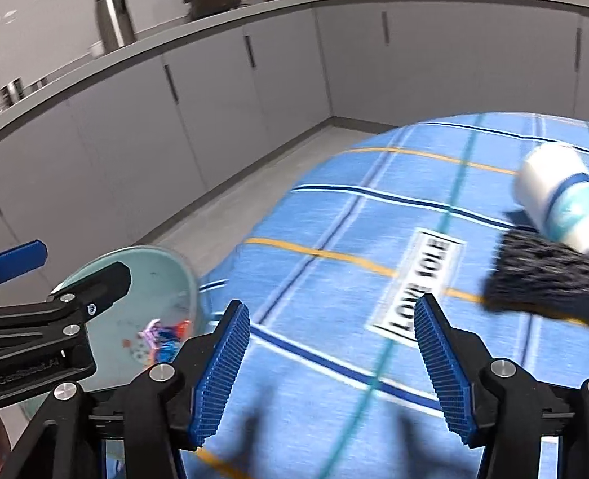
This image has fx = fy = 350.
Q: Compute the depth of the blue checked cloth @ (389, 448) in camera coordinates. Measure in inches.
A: 5.6 inches
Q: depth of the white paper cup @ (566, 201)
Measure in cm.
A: 17.7 centimetres
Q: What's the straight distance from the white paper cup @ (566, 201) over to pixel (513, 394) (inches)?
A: 7.2 inches
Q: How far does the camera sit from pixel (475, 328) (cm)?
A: 18.4 centimetres
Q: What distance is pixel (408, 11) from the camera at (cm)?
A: 115.5 centimetres
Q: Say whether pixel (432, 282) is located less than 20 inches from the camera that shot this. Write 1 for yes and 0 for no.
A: 1
